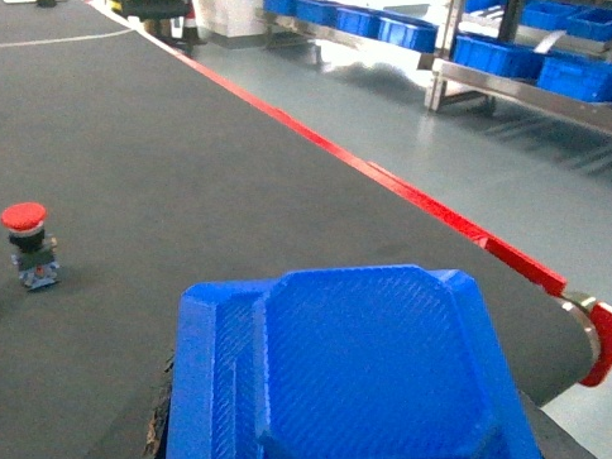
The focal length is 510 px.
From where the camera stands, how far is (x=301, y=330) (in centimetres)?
6.7

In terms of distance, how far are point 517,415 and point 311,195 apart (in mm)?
605

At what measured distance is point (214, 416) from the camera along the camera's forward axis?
0.212 ft

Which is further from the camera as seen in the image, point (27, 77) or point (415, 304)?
point (27, 77)

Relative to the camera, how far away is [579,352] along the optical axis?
1.598ft

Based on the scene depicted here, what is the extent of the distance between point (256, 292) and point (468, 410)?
3.3cm

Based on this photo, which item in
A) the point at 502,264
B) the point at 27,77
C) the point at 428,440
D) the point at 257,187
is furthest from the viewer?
the point at 27,77

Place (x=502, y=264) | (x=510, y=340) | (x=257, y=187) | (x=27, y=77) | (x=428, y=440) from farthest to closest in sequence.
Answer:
(x=27, y=77) → (x=257, y=187) → (x=502, y=264) → (x=510, y=340) → (x=428, y=440)

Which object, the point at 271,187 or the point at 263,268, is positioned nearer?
the point at 263,268

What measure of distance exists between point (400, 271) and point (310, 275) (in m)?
0.013

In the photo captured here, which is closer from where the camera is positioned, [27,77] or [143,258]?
[143,258]

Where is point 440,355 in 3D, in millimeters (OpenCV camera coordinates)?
(18, 17, 68)

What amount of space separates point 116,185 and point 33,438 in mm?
389

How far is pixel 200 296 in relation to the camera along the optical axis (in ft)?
0.246

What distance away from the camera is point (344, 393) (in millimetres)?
63

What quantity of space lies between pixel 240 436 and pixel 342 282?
0.025 metres

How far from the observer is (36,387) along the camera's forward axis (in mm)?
374

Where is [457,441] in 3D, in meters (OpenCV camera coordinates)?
(0.018, 0.025, 0.061)

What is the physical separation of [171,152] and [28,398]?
0.466 m

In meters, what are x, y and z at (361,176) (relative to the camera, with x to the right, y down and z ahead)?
(0.076, -0.075, 0.730)

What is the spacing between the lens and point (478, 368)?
0.068 m

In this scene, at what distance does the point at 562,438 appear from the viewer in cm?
7.3

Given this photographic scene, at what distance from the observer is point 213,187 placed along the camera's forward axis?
2.209ft
